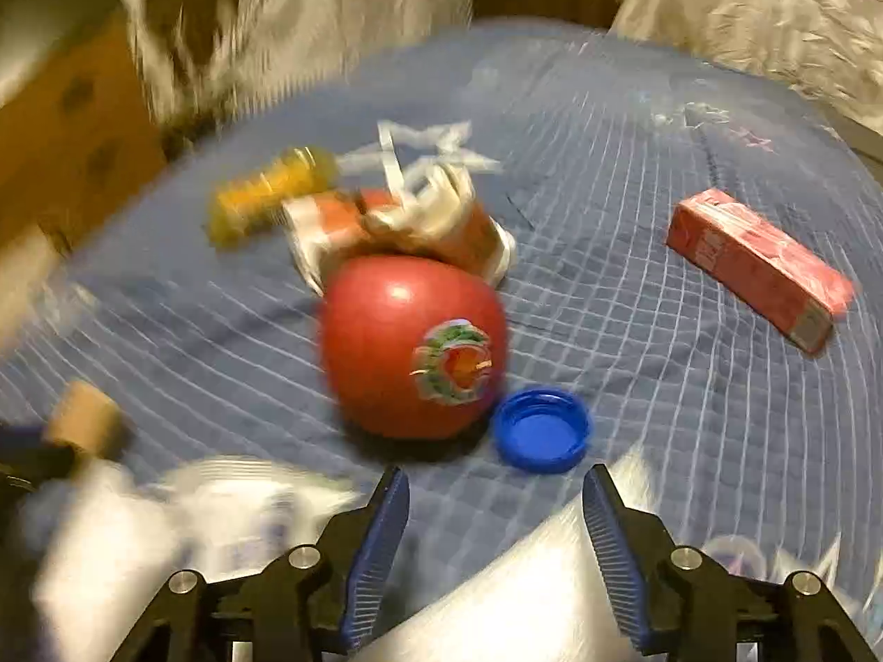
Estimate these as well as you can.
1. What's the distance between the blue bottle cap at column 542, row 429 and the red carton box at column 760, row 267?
Approx. 18.2 cm
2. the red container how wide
Approx. 7.8 cm
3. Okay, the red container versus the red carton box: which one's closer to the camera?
The red container
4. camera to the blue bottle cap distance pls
Approx. 18.8 cm
